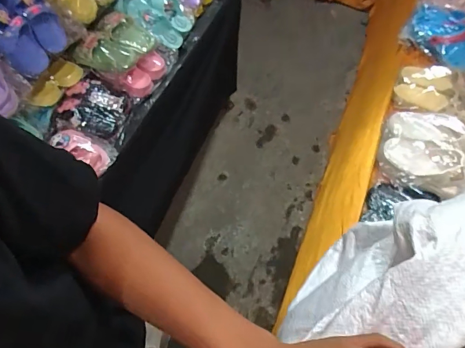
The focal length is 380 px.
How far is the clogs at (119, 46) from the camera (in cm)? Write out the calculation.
Endpoints: (89, 68), (137, 22)
Real size ≈ 17.3 cm
Apparent size = √((137 − 89)² + (68 − 22)²) = 66 px
Distance from the camera = focal length × real size ÷ apparent size = 380 × 17.3 ÷ 66 = 99.6 cm
